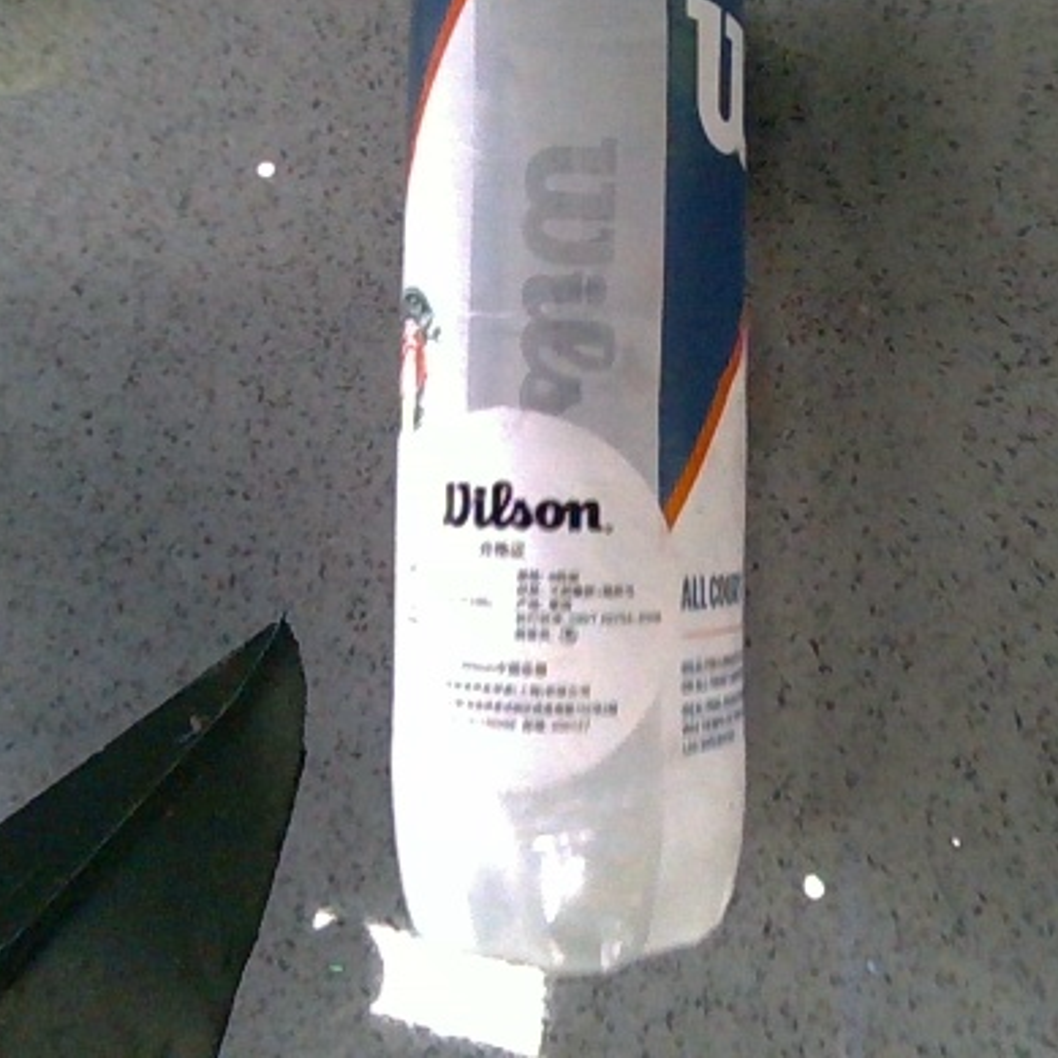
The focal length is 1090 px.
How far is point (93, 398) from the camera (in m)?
0.335
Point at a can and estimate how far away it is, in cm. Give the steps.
Position in the image: (575, 221)
Endpoints: (402, 421), (744, 423)
Size in the image = √((744 - 402)² + (423 - 421)²) = 342 px
True size ≈ 6.9 cm
Distance from the camera = focal length × true size / size in the image = 1090 × 6.9 / 342 = 22.0 cm
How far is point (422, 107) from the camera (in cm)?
21.7
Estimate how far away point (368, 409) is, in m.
0.300
